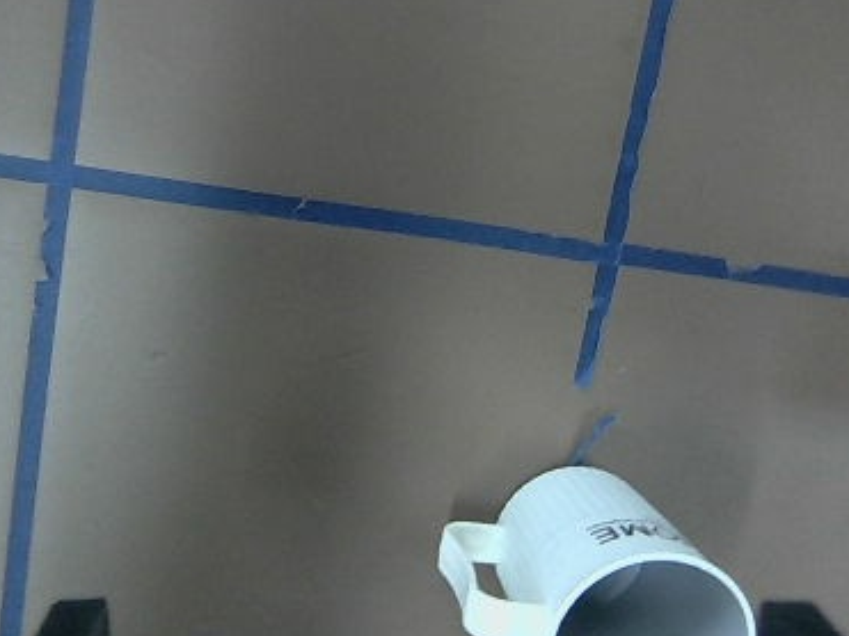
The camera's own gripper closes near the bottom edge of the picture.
Query: What's the sideways correction so the jaws line up with the cup at pixel x=639, y=632? Use inches.
Result: For the cup at pixel x=639, y=632: 4.5 in to the right.
Query: How far must the end effector move forward until its tips are level with the cup at pixel x=639, y=632? Use inches.
Result: The cup at pixel x=639, y=632: 11.4 in.
